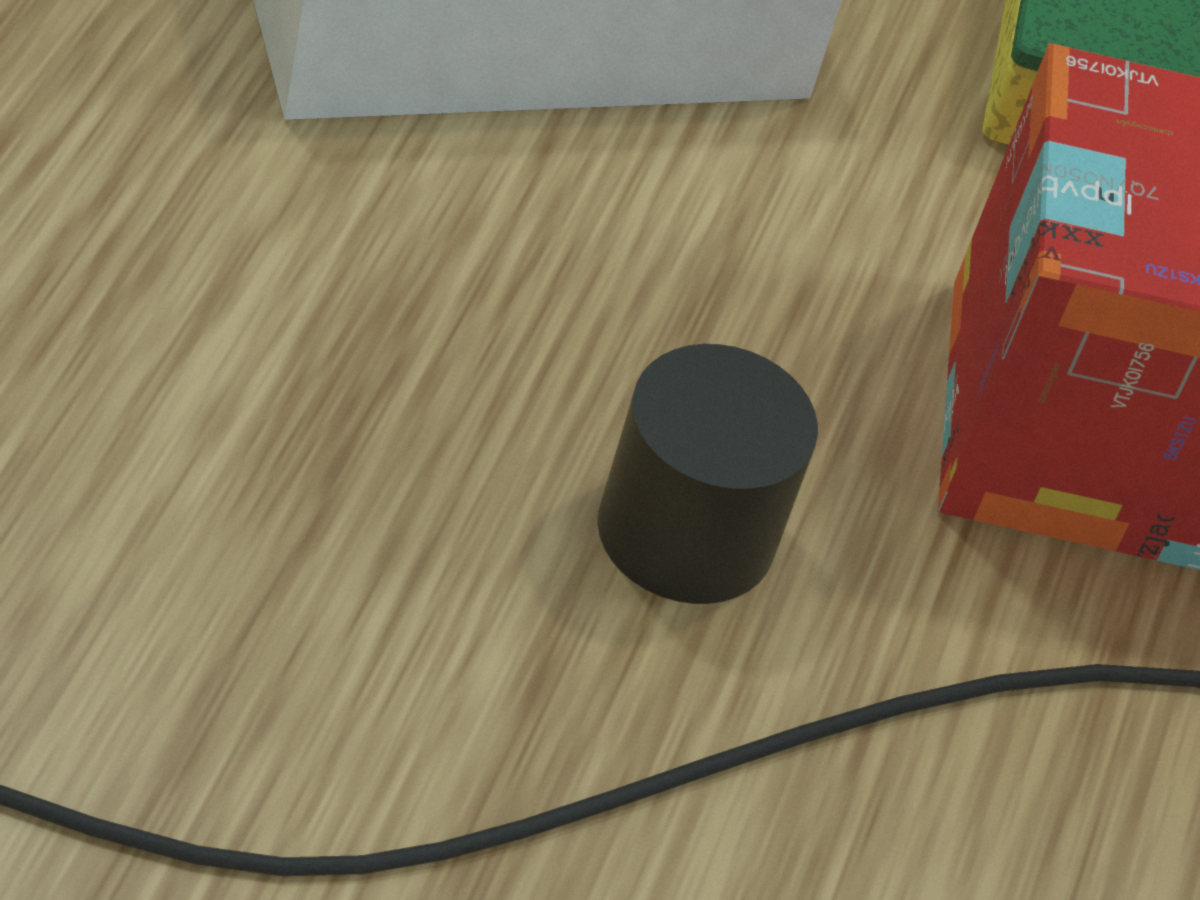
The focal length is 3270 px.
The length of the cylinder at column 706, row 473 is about 5.1 cm.
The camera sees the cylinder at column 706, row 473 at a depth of 62.4 cm.
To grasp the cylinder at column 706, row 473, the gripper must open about 3.6 cm.
